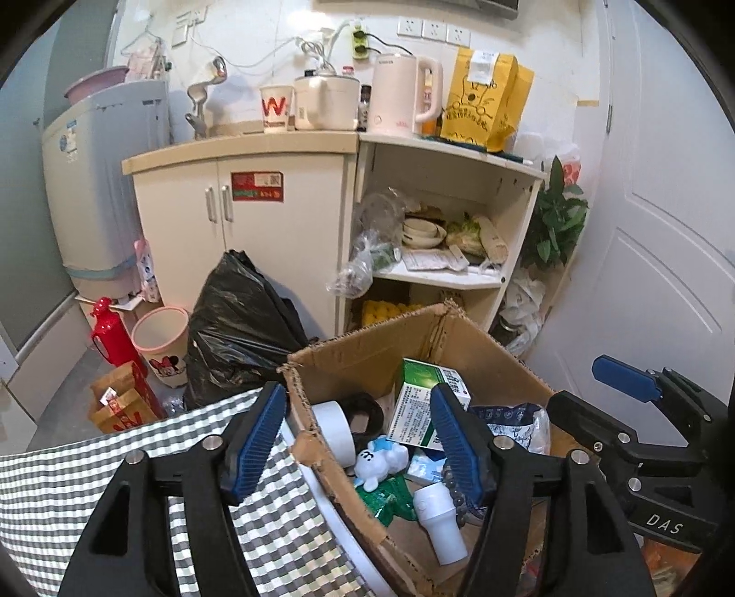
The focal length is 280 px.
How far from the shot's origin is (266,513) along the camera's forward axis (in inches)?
8.67

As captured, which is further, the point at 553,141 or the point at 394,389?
the point at 553,141

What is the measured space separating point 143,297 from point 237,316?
51.9cm

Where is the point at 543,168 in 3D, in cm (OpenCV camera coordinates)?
(60.4, -47.5, 68.0)

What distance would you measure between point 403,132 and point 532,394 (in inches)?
24.72

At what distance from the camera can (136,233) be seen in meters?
0.755

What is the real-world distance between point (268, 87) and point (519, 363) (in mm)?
750

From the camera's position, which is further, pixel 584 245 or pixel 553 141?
pixel 584 245

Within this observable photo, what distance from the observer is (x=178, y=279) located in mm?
819

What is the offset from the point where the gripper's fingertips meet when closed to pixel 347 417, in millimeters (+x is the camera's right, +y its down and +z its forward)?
(-11, 100, 227)

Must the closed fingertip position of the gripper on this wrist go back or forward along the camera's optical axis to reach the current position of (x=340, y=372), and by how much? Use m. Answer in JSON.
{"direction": "forward", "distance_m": 0.184}

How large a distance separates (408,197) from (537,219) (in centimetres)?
40.7

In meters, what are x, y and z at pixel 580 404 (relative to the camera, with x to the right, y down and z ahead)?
(0.107, 0.043, 0.099)

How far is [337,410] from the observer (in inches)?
11.43

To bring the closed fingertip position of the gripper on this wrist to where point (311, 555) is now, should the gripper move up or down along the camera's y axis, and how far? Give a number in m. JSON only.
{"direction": "down", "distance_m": 0.186}

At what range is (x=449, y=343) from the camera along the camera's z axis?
0.367 meters

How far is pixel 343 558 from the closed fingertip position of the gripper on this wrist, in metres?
0.191

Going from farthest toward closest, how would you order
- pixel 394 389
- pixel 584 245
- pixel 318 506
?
pixel 584 245 > pixel 394 389 > pixel 318 506

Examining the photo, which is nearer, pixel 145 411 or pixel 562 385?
pixel 145 411

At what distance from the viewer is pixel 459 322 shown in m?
0.343

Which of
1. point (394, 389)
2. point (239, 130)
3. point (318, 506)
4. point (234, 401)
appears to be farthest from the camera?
point (239, 130)

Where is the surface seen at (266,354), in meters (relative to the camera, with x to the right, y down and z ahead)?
(-0.242, 0.106, 0.731)

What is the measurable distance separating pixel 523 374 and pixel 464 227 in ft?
2.320

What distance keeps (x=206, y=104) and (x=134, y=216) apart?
0.539m

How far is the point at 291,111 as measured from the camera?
55.9 centimetres

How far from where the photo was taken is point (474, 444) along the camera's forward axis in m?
0.077

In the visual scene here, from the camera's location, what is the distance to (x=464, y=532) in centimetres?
24.3
